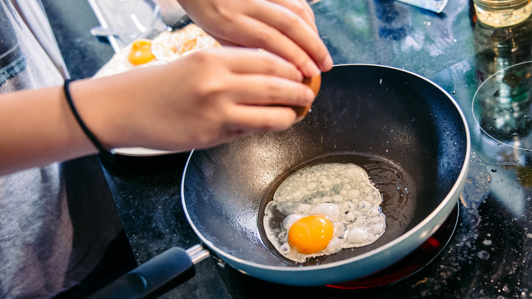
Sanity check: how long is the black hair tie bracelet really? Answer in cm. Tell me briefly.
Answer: The maximum extent of the black hair tie bracelet is roughly 5.8 cm.
